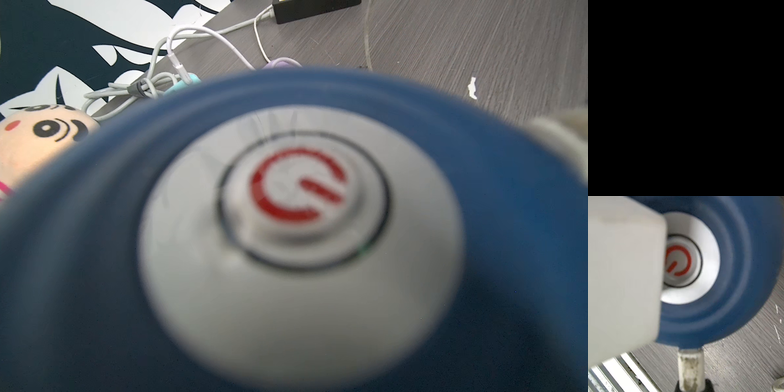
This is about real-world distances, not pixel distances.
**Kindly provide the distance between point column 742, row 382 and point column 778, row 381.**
Straight line: 4.1 centimeters.

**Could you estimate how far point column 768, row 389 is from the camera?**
22.7 centimeters, roughly.

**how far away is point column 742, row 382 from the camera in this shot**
About 23.4 centimeters.

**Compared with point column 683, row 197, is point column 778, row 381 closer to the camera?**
no

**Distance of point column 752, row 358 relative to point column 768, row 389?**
I get 3.8 centimeters.

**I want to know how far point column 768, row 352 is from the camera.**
It's 22.0 centimeters away.

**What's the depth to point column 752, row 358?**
Roughly 22.7 centimeters.

